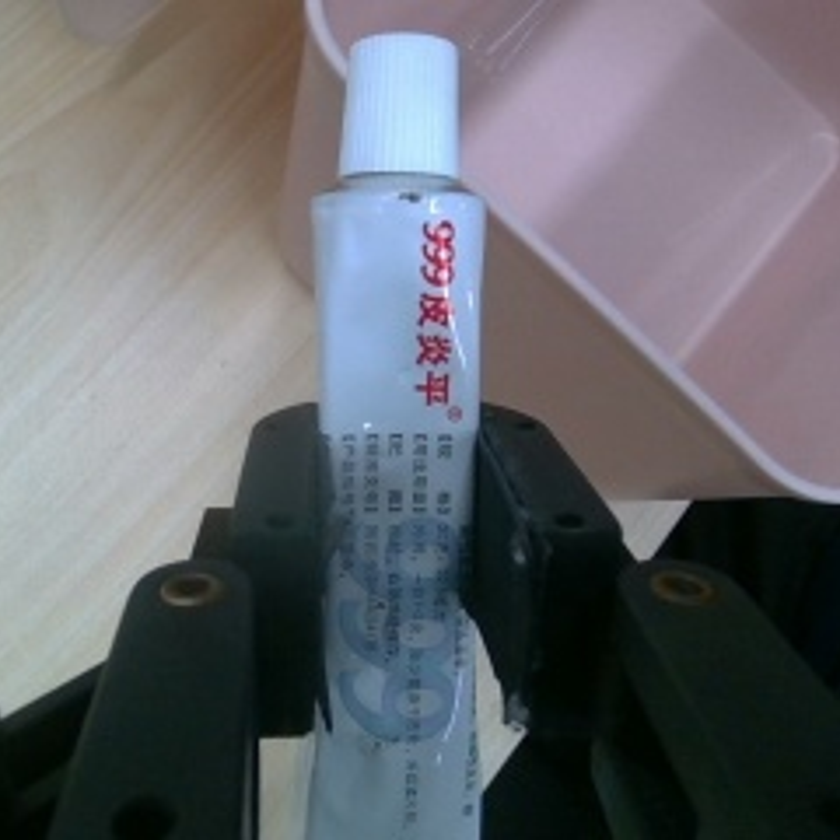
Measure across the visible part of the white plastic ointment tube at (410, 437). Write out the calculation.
Real size ≈ 1.9 cm
Opposite edges: (324, 436), (478, 438)
Size in pixels = sqrt((478 - 324)^2 + (438 - 436)^2) = 154 px
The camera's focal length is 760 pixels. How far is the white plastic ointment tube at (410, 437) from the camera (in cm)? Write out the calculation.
Distance = focal length * real size / size in pixels = 760 * 1.9 / 154 = 9.4 cm
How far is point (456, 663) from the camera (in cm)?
9.4
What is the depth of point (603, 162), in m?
0.29
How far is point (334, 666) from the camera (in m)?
0.10
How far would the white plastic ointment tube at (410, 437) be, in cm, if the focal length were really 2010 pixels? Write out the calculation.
Distance = focal length * real size / size in pixels = 2010 * 1.9 / 154 = 24.8 cm
